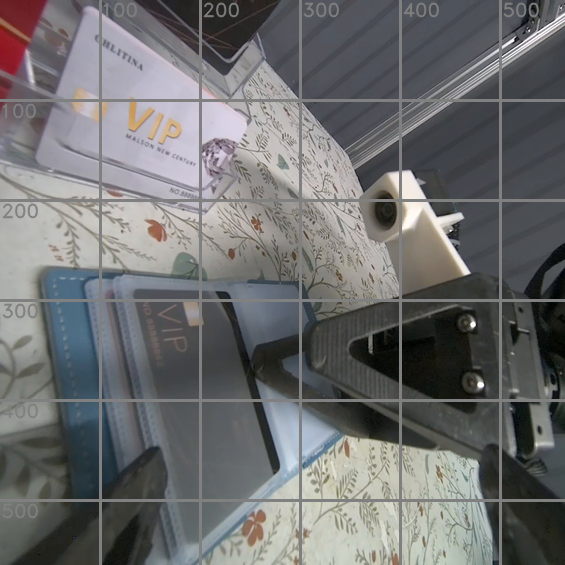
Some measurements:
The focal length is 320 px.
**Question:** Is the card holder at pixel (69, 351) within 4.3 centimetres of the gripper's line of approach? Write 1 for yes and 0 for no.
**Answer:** 0

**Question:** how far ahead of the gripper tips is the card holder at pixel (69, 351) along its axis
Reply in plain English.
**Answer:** 2.1 centimetres forward.

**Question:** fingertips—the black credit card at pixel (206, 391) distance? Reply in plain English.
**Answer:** 6.0 centimetres, roughly.

